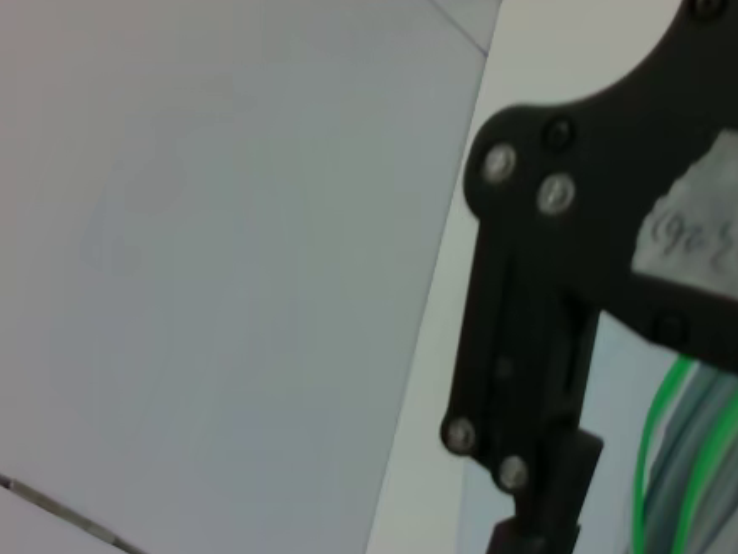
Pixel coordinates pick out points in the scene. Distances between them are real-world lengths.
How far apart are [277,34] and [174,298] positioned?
0.151 metres

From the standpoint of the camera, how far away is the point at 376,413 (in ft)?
1.634

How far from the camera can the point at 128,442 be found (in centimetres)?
39.6

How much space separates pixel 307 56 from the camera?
0.511m

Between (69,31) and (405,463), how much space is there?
0.802 feet

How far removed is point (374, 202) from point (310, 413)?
120mm

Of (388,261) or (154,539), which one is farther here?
(388,261)

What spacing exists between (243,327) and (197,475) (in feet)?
0.228

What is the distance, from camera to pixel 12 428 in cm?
36.3

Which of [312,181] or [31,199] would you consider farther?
[312,181]

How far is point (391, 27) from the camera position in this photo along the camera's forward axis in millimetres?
562

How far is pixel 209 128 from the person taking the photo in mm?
457

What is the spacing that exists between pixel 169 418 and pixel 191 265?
0.220ft

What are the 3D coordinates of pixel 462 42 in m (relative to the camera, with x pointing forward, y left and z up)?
(0.607, -0.054, 0.135)

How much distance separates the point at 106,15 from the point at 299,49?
10.7 centimetres

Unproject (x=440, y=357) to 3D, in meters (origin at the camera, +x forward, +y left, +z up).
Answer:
(0.510, -0.036, -0.040)

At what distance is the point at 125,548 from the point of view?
385mm

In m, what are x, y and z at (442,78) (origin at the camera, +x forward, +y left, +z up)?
(0.584, -0.041, 0.111)

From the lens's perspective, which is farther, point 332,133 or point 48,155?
point 332,133

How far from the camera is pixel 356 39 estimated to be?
1.769 feet

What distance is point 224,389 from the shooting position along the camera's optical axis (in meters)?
0.434
